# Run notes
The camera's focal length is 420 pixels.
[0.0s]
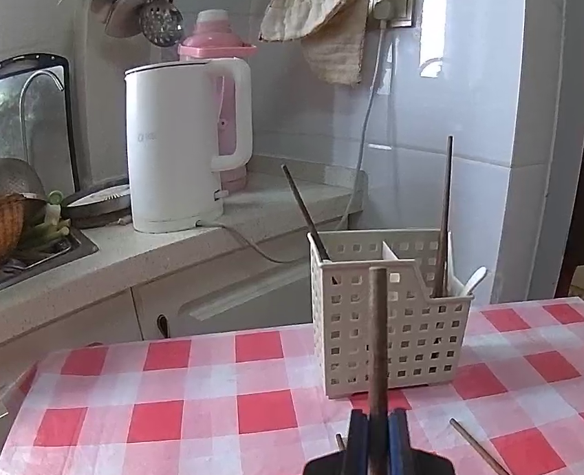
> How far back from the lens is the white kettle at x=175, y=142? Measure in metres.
0.588 m
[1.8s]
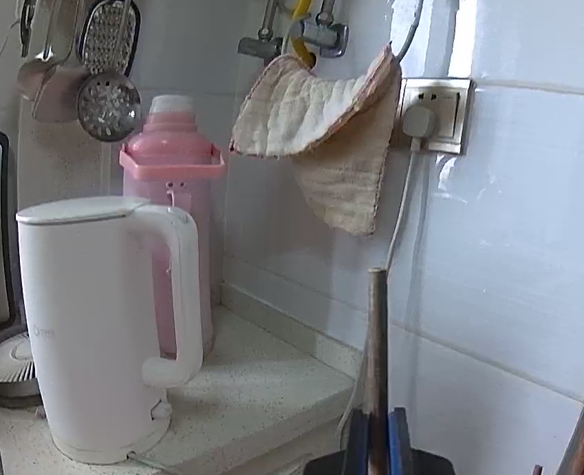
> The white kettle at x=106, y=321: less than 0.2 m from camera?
Nope
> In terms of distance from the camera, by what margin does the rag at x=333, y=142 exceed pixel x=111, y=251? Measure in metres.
0.136 m
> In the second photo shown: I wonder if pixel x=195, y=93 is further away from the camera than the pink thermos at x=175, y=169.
Yep
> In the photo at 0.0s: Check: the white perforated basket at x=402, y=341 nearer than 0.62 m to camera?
Yep
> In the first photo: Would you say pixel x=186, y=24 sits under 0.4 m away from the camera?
Nope
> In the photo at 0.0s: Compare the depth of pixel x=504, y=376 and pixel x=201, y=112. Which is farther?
Pixel x=201, y=112
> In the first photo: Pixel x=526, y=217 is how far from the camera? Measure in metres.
0.669 m
